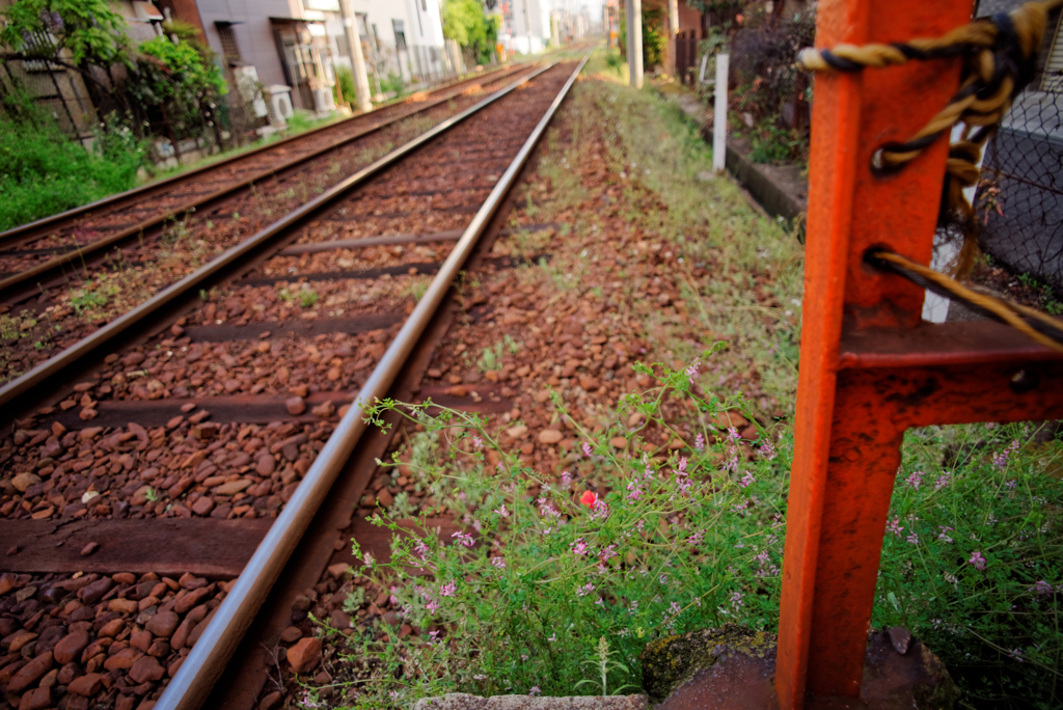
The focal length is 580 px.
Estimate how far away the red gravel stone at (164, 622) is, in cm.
189.3
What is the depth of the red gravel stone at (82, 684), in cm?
174.5
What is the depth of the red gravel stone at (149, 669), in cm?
176.8
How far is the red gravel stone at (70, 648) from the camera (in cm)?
185.4
